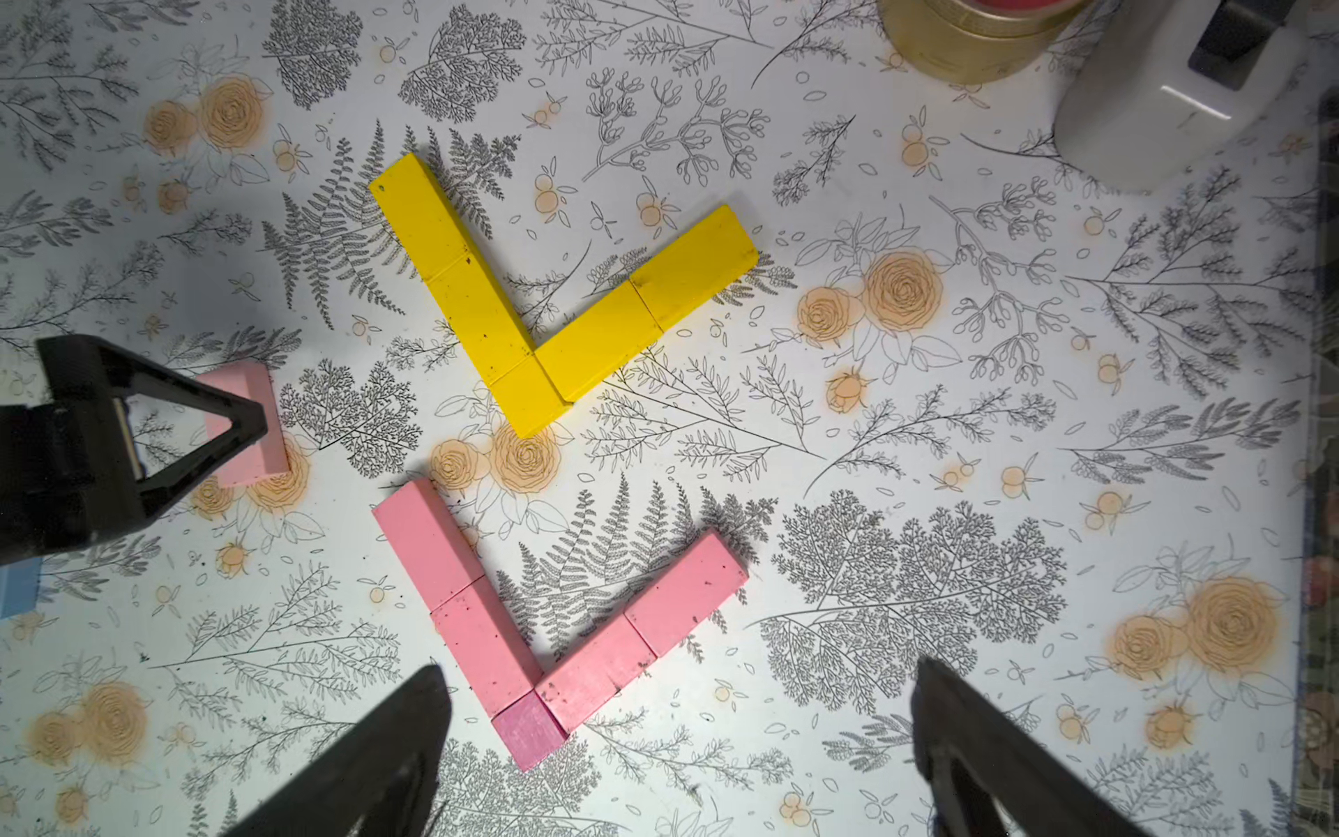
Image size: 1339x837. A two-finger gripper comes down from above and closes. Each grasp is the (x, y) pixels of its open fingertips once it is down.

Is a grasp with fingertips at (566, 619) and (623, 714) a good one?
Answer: Yes

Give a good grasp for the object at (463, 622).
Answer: [[592, 601], [649, 686]]

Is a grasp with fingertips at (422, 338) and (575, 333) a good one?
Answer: No

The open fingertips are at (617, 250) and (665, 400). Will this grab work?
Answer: No

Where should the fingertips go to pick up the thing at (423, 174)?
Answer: [[446, 343], [520, 274]]

